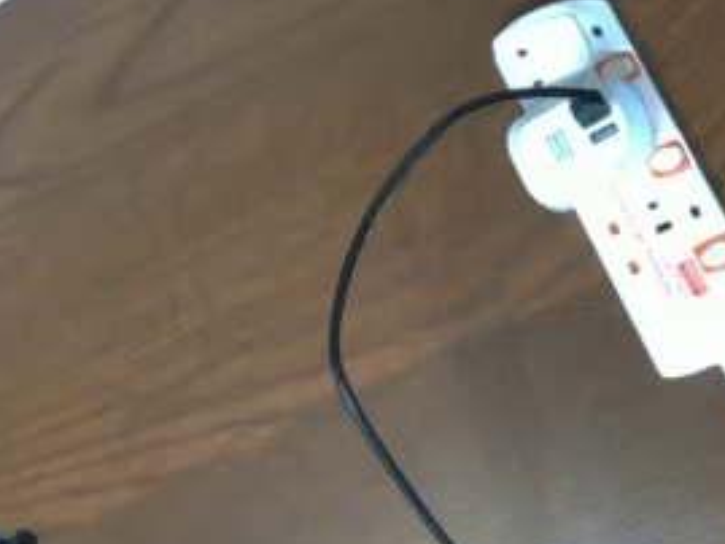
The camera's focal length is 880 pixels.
**Question:** Please compare the white socket at (653, 214) and the spot at pixel (55, 364) and say which is nearer to the camera.
**Answer:** white socket at (653, 214)

**Question:** Give me the range from the camera to the black plug at (588, 111). Report lengths in cm. Just the number.
**Answer:** 41.3

**Question:** how far apart the white socket at (653, 214) and the black plug at (588, 111)
Report lengths in cm. Just the number.
**Answer:** 6.4

**Question:** Along the viewing direction, how far away is the spot at pixel (648, 440), in cm? Just the number.
**Answer:** 44.7

**Question:** What's the depth of the spot at pixel (190, 521) in this frame, in cm? Just the number.
**Answer:** 54.2

**Question:** Determine whether the spot at pixel (17, 187) or the spot at pixel (594, 308) is closer to the camera.
**Answer:** spot at pixel (594, 308)

**Question:** From where the camera stands, is the spot at pixel (688, 267) or the spot at pixel (400, 437) closer?
**Answer:** spot at pixel (688, 267)

